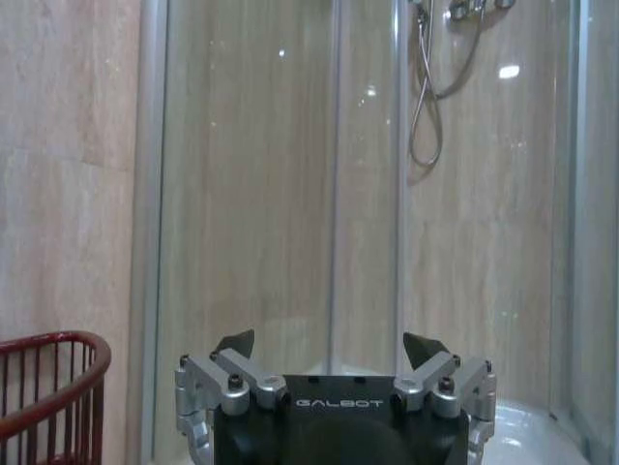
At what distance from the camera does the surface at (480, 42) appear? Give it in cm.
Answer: 104
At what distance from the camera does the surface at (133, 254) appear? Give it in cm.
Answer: 52
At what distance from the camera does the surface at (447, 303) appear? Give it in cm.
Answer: 102
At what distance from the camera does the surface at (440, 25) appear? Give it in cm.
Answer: 109
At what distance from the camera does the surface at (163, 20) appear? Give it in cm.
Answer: 54
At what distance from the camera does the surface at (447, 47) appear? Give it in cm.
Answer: 108
